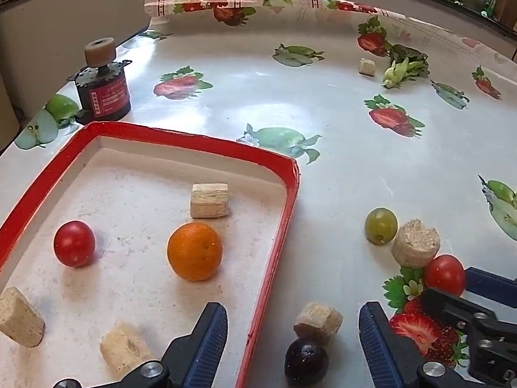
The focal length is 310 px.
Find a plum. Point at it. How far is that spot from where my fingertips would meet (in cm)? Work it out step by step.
Where the fingertips would meet: at (291, 310), depth ≈ 13.1 cm
Plum: at (306, 361), depth ≈ 15.3 cm
Ahead = object depth - fingertip depth = 15.3 - 13.1 = 2.2 cm
Right of the fingertips ≈ 0.8 cm
Down from the fingertips ≈ 3.5 cm
Distance = √(ahead² + right² + down²) = √(2.2² + 0.8² + 3.5²) = 4.2 cm
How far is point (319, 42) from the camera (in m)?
0.475
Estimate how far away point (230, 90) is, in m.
0.340
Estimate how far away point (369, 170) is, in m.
0.283
